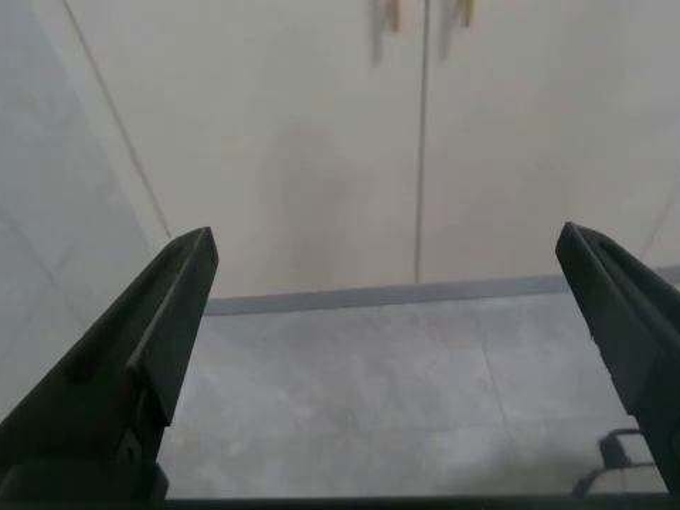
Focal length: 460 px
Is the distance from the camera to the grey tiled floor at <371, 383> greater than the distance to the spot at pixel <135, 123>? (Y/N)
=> Y
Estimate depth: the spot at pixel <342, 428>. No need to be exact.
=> around 75 cm
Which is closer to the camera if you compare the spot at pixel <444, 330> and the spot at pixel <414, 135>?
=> the spot at pixel <414, 135>
